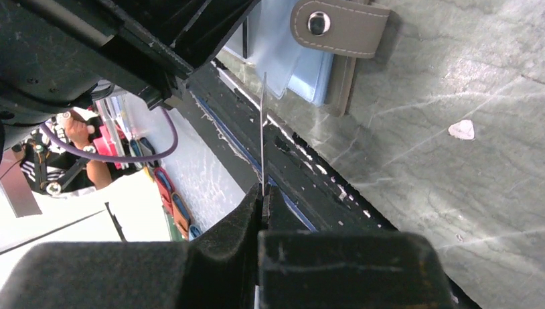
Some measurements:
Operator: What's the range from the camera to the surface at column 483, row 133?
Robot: 11.4 cm
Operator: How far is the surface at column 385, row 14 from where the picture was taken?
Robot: 12.1 cm
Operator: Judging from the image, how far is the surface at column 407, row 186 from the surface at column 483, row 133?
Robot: 4.8 cm
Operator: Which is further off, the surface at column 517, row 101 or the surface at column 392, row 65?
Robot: the surface at column 392, row 65
